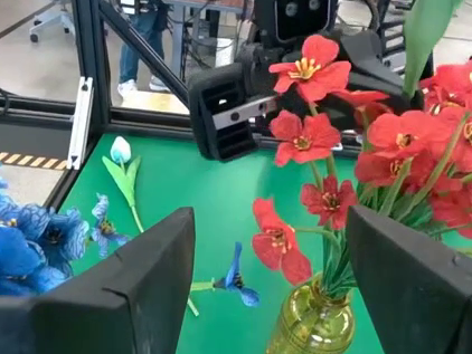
What's the straight-line gap from fingertip to the red blossoms at (412, 142)?

~3.4 inches

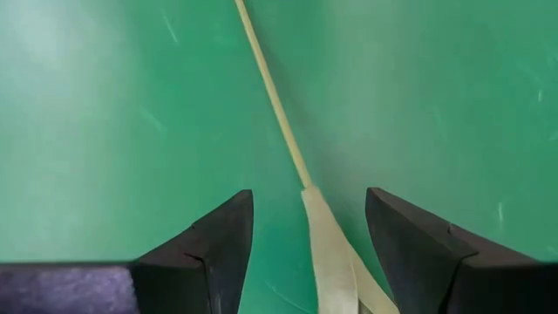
What's the straight-line gap from fingertip to the pale stem at (278, 110)?

~2.4 inches

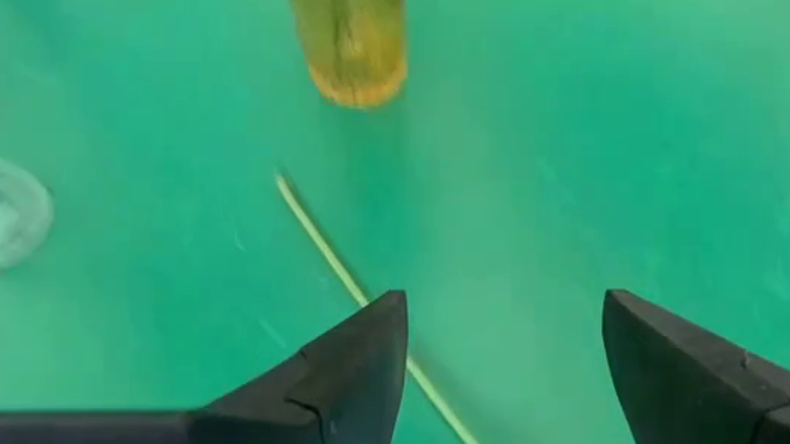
What's the straight-line gap from fingertip to the thin stem at (338, 266)?

~6.9 inches

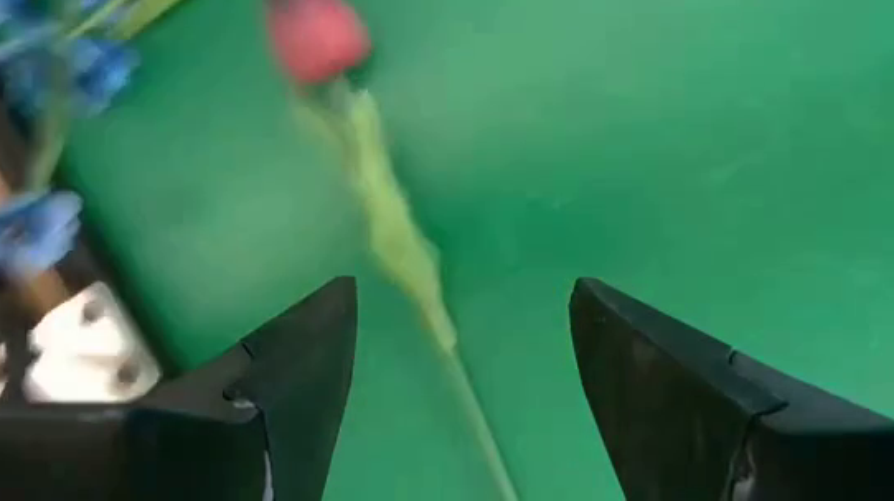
What's the straight-line gap from fingertip to the pink tulip at (314, 30)?

~5.6 inches

